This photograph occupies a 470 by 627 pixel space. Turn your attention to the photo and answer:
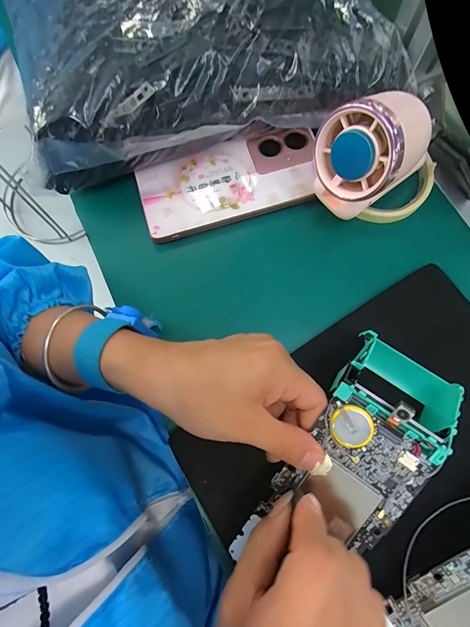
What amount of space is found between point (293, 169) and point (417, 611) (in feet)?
1.03

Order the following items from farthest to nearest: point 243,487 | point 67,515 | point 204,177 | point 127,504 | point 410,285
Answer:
point 204,177, point 410,285, point 243,487, point 127,504, point 67,515

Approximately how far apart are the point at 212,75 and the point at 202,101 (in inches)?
0.70

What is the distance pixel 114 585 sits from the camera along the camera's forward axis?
0.15 metres

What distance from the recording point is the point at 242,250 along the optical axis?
0.29m

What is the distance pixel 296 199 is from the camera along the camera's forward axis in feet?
0.91

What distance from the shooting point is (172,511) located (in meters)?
0.29

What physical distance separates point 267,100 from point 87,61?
0.13 m

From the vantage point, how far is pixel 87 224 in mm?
278

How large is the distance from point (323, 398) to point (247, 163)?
0.21 meters

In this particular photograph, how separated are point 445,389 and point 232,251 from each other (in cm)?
19.3

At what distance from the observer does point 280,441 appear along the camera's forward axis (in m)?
0.18

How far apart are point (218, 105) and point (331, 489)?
0.959ft

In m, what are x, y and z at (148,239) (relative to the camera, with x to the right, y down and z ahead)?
(-0.072, -0.061, 0.270)

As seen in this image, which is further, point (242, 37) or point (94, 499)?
point (242, 37)

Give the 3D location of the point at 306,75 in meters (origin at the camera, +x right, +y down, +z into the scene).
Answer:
(0.055, -0.183, 0.250)

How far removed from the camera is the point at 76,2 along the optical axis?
0.810 feet

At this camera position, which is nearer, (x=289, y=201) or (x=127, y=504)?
(x=127, y=504)

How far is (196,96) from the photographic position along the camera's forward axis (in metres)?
0.24

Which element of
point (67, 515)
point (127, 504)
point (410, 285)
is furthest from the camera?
point (410, 285)

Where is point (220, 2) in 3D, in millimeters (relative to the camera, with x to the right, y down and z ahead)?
(-10, -224, 234)

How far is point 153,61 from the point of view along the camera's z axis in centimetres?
22.9
